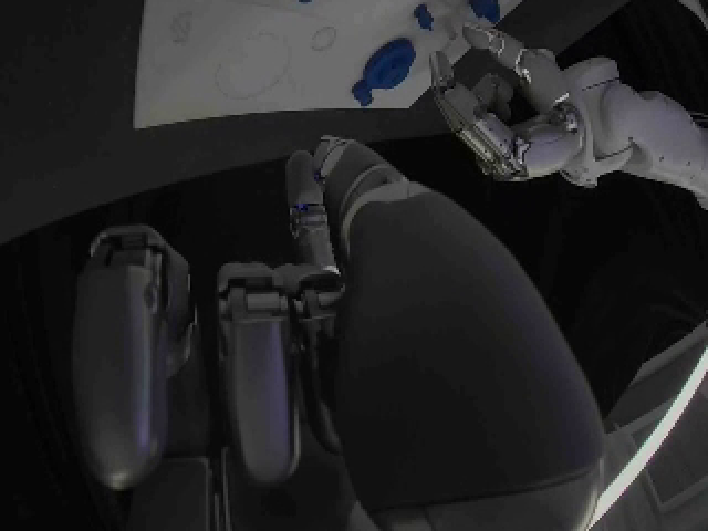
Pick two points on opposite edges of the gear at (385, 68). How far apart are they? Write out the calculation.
Real span ≈ 7.5 cm
Edges: (355, 92), (413, 48)
Apparent span = √((413 - 355)² + (92 - 48)²) = 73 px
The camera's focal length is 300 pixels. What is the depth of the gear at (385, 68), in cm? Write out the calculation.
Distance = focal length · real span / apparent span = 300 · 7.5 / 73 = 30.8 cm
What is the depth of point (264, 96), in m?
0.25
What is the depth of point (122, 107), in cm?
16.3
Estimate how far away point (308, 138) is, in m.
0.39
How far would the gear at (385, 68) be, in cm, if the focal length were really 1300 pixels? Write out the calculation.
Distance = focal length · real span / apparent span = 1300 · 7.5 / 73 = 133.6 cm
